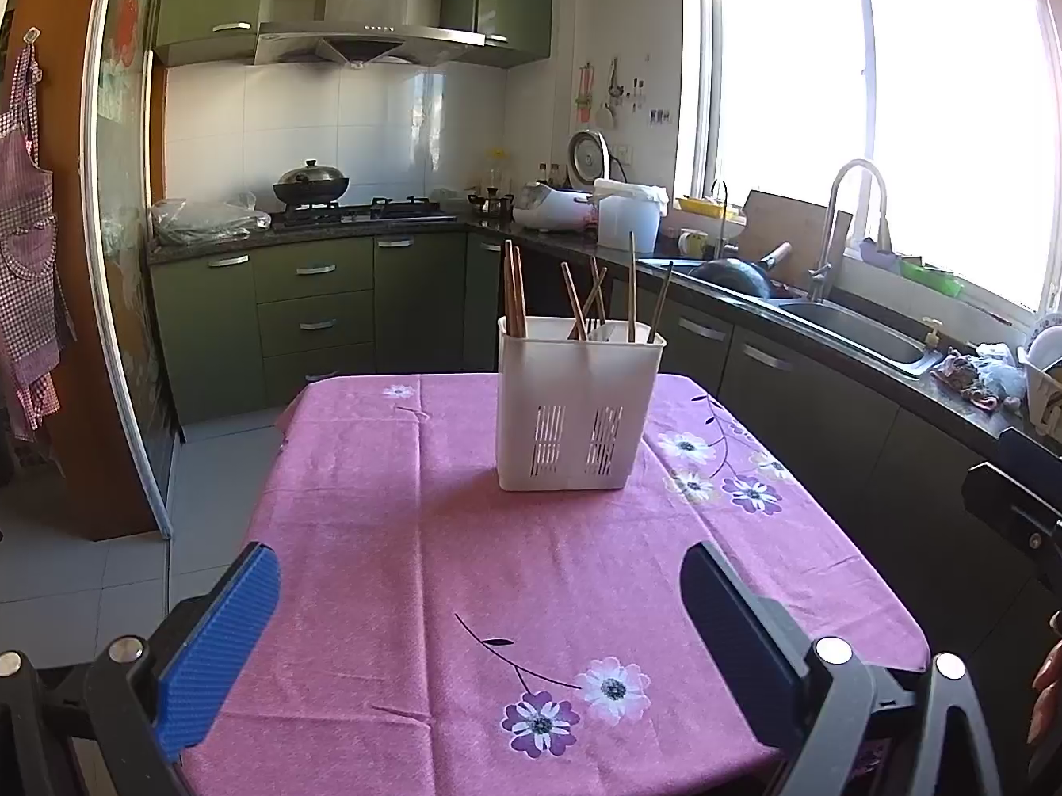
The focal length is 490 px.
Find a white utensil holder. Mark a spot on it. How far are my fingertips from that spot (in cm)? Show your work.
Where the fingertips would meet: pixel (478, 540), depth ≈ 13.1 cm
White utensil holder: pixel (574, 402), depth ≈ 42.4 cm
Forward = object depth - fingertip depth = 42.4 - 13.1 = 29.3 cm
Right of the fingertips ≈ 8.4 cm
Down from the fingertips ≈ -4.4 cm
Distance = √(forward² + right² + down²) = √(29.3² + 8.4² + (-4.4)²) = 30.8 cm
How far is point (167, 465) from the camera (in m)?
1.495
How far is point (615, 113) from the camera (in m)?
1.728
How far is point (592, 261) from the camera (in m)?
1.284
